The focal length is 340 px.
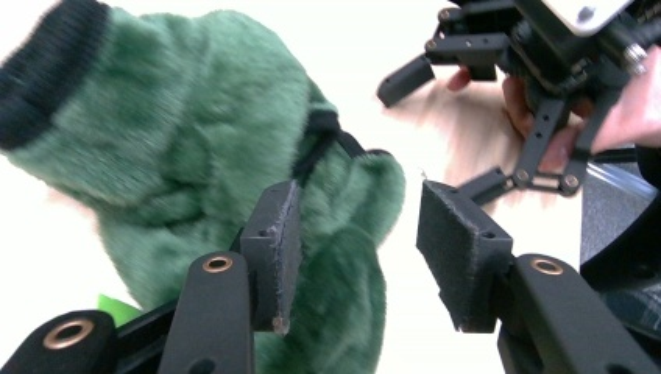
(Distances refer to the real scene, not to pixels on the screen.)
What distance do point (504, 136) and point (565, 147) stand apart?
8.3 centimetres

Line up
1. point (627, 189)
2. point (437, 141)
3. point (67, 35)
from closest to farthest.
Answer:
point (67, 35) → point (437, 141) → point (627, 189)

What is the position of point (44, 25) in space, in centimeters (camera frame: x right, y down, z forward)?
(-10.3, -5.8, 12.1)

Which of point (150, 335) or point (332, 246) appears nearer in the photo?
point (150, 335)

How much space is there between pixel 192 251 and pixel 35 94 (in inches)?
3.19

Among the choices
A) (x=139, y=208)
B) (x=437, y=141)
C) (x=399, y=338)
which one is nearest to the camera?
(x=139, y=208)

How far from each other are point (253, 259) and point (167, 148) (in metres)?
0.093

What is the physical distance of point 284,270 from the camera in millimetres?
78

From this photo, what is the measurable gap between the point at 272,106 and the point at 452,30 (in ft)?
0.494

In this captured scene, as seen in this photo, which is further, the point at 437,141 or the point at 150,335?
the point at 437,141

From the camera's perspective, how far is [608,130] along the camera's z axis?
18.3 centimetres

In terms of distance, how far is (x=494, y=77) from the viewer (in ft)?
0.733

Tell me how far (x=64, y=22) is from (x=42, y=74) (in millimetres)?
20

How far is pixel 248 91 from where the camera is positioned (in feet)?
0.475

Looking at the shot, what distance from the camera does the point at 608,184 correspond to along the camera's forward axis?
1.495 metres

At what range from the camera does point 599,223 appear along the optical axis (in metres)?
1.381

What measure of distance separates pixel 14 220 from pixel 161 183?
0.083m

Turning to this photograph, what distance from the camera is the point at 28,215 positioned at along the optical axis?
0.544 ft

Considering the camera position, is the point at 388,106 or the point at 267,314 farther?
the point at 388,106

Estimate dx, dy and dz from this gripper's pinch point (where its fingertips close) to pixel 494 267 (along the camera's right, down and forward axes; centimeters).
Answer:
(2.7, 1.0, -3.9)

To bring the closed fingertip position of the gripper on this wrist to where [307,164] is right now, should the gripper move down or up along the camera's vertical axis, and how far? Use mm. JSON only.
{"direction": "up", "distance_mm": 20}

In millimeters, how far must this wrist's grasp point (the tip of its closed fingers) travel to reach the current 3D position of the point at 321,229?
57

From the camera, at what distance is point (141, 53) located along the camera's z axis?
0.428 ft

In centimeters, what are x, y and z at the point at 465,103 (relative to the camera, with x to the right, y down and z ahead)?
(10.9, -6.8, 27.2)

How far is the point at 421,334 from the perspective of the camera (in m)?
0.176

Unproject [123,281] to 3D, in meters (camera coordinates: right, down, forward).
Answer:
(-0.094, 0.043, 0.153)

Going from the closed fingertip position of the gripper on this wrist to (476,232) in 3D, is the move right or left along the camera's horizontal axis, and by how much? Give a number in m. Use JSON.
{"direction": "right", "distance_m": 0.023}
